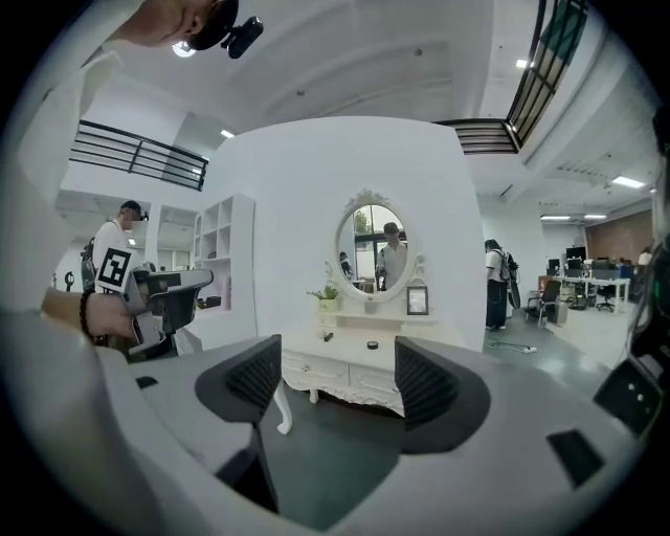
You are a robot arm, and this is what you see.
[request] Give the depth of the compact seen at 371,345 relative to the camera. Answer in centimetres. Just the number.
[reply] 70.1
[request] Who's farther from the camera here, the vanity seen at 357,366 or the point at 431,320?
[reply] point at 431,320
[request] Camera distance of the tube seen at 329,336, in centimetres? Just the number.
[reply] 85.4
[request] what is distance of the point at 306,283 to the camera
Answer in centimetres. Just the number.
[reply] 126.2
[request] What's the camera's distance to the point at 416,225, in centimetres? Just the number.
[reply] 89.8
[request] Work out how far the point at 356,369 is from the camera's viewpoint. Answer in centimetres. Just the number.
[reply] 60.2
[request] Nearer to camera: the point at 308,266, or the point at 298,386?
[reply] point at 298,386
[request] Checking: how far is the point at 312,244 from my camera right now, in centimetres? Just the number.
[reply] 123.7
